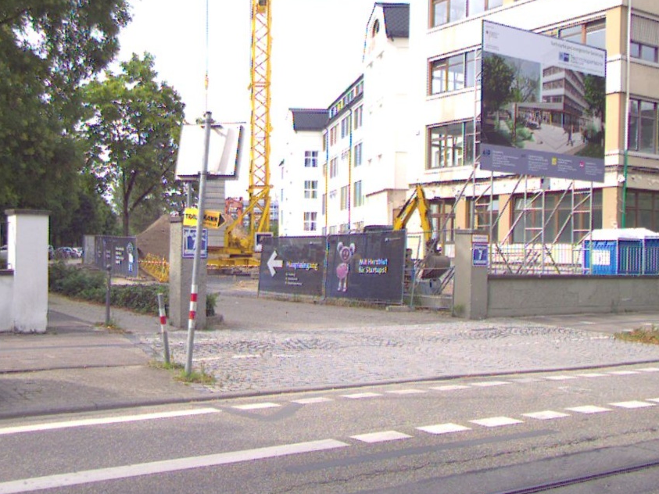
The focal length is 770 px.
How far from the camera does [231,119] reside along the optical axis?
30.9 feet

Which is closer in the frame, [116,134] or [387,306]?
[387,306]

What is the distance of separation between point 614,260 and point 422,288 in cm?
650

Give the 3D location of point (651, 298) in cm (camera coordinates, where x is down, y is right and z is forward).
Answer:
(139, 877, 2343)

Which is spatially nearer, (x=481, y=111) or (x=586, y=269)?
(x=481, y=111)

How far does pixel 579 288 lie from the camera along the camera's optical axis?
21.2m

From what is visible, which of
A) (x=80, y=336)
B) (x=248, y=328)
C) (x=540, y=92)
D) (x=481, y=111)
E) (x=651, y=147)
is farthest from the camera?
(x=651, y=147)

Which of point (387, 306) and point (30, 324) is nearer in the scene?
point (30, 324)

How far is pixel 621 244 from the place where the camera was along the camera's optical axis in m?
24.5

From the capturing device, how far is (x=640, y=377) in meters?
10.5

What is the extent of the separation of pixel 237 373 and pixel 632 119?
34.8m

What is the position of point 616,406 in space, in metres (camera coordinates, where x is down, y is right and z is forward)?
(1.53, 2.79, 8.28)

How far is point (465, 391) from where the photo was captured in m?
8.66

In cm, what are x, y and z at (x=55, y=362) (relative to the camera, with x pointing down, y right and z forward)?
(139, -340, 916)

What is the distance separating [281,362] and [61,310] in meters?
5.94

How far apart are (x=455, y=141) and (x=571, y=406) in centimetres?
4392

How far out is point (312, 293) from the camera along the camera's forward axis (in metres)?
22.7

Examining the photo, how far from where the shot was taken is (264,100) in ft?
140

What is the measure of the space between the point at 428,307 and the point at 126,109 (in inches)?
1122

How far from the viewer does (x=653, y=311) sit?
20839mm

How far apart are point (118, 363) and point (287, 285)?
14531mm

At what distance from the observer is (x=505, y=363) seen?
1159 cm

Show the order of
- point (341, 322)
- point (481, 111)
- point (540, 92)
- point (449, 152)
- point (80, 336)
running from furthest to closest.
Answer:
point (449, 152) → point (540, 92) → point (481, 111) → point (341, 322) → point (80, 336)
